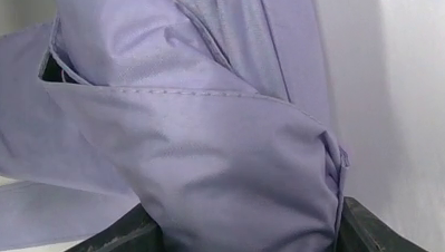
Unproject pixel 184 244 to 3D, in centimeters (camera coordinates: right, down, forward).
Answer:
(-0.8, 2.7, 10.9)

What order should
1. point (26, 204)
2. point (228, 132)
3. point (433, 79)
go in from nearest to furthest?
point (228, 132), point (433, 79), point (26, 204)

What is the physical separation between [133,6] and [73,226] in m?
0.12

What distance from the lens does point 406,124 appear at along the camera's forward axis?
0.505 ft

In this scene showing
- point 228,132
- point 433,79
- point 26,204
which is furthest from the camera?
point 26,204

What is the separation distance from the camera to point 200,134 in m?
0.10

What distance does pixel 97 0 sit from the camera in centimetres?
11.2

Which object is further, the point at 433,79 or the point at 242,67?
the point at 433,79

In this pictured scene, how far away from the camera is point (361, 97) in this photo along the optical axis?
15.6cm

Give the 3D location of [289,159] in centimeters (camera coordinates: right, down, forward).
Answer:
(1.5, 0.7, 10.6)

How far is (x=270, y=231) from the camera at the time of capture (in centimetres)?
10.6

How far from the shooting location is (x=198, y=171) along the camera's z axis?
0.345 feet

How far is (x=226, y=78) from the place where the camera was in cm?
10.7

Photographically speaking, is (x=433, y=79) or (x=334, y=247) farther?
(x=433, y=79)

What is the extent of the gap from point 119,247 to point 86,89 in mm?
38

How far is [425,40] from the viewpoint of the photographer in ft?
0.48

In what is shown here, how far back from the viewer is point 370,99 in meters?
0.16

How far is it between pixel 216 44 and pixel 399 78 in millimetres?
71

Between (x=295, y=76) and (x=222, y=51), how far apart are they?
1.8cm

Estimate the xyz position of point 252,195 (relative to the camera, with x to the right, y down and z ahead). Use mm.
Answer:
(7, 15, 106)

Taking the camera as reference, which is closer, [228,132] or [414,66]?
[228,132]

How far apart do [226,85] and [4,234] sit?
0.16 meters

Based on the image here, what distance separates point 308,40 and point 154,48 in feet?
0.12
